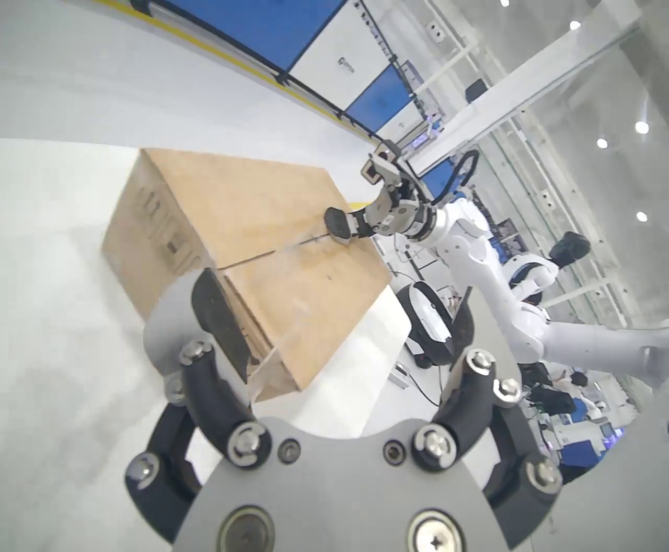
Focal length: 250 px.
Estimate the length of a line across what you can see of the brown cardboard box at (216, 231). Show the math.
Physical span ≈ 26.0 cm
Endpoints: (131, 173), (354, 327)
Apparent span = √((354 - 131)² + (327 - 173)²) = 271 px
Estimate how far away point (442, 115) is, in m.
5.26
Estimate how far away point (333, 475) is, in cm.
5.2
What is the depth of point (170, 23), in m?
1.63
